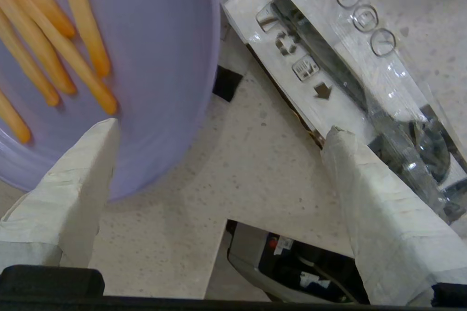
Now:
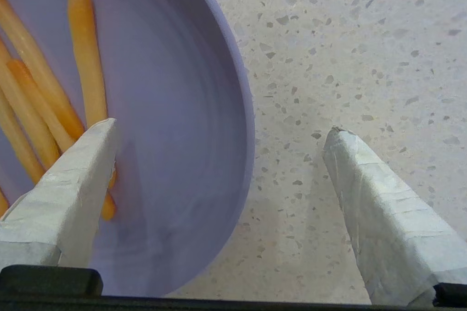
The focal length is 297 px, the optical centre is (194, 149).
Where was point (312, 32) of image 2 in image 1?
out of view
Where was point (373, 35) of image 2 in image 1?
out of view
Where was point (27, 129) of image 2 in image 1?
[26, 39]
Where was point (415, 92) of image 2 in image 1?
out of view
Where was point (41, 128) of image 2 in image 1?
[37, 35]
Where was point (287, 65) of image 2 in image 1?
out of view
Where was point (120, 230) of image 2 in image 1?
[126, 127]
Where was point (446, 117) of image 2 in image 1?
out of view
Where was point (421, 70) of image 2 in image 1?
out of view
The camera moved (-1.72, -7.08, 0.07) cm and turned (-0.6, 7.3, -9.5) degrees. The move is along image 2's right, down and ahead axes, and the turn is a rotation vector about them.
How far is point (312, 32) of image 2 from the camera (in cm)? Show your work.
In image 1: out of view, so can't triangulate
Depth by eye ≈ 11.8 cm
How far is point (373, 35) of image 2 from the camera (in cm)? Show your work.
In image 1: out of view, so can't triangulate
Depth by eye ≈ 11.3 cm
